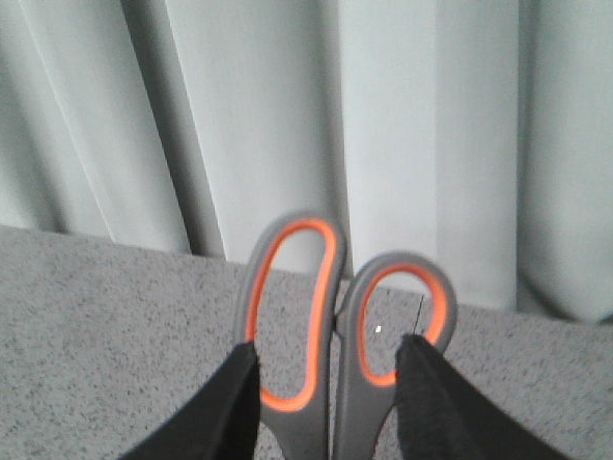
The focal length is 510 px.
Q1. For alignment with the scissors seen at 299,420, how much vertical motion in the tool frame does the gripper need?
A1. down: 1.7 inches

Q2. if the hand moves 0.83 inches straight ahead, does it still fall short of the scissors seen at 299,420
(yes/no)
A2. yes

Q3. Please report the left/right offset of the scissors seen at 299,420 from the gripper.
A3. left: 0.4 inches

